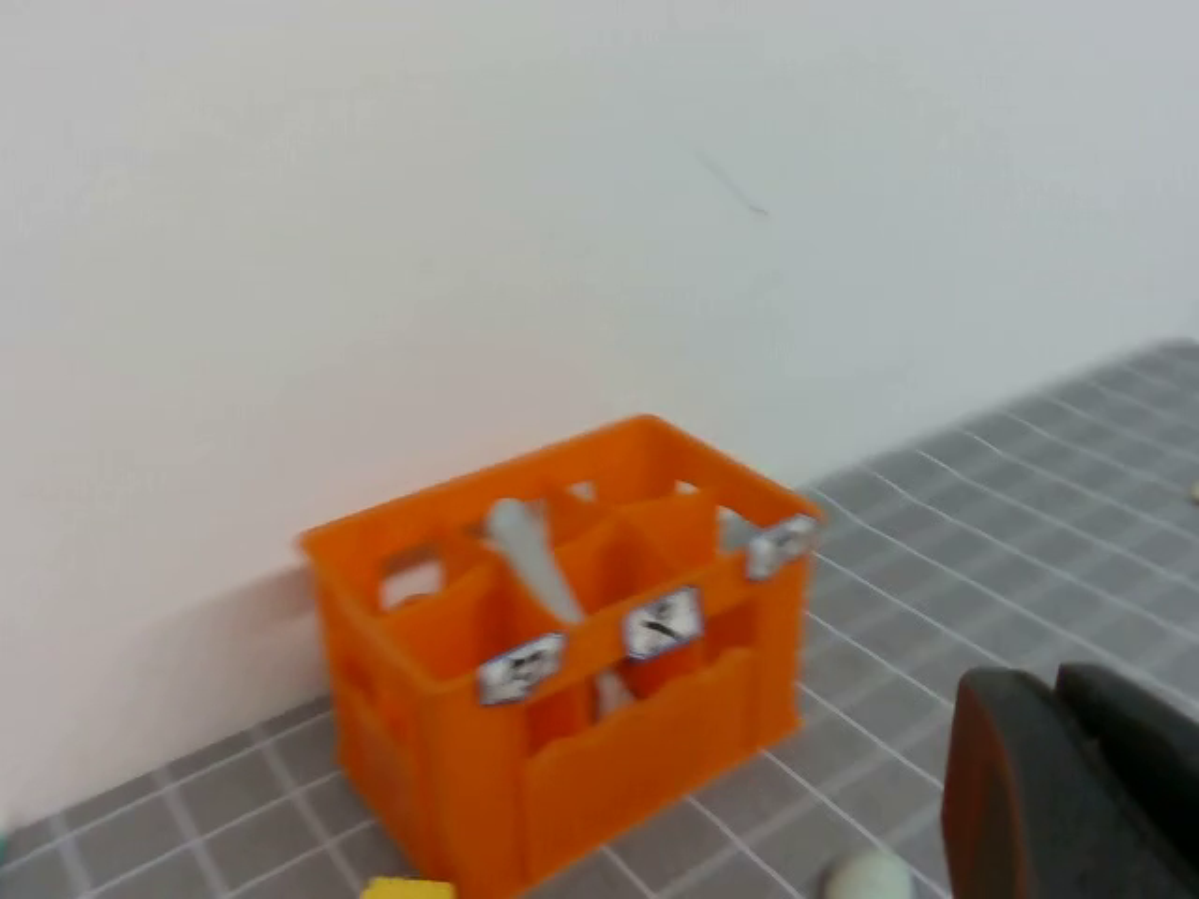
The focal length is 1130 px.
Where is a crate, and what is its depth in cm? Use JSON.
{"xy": [493, 795], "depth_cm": 46.6}
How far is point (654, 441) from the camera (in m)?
0.595
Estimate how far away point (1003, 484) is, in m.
0.728
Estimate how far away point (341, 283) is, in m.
0.532
